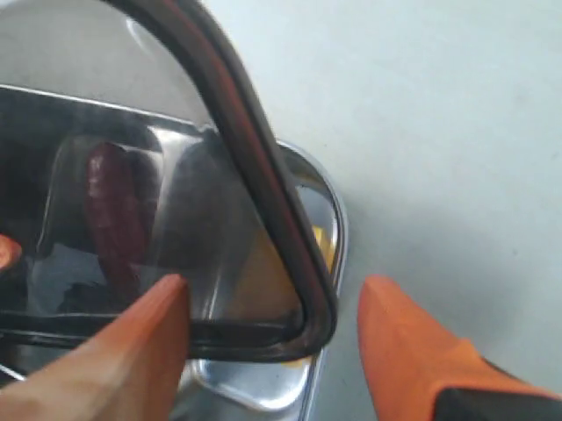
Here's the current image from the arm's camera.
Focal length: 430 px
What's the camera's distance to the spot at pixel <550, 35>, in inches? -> around 7.5 inches
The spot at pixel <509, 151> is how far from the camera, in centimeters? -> around 19.8 centimeters
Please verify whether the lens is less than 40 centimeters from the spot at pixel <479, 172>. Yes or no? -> yes
